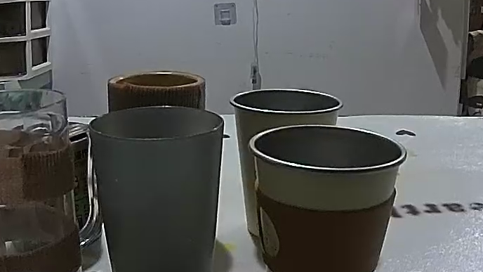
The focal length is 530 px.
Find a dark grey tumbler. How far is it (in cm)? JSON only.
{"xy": [156, 157], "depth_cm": 26.2}
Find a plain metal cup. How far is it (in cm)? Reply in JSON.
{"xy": [323, 180], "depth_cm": 24.4}
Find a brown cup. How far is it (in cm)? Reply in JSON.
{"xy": [133, 88], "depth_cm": 34.9}
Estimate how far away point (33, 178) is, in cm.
25.5
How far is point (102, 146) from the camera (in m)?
0.266
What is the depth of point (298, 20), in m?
1.311
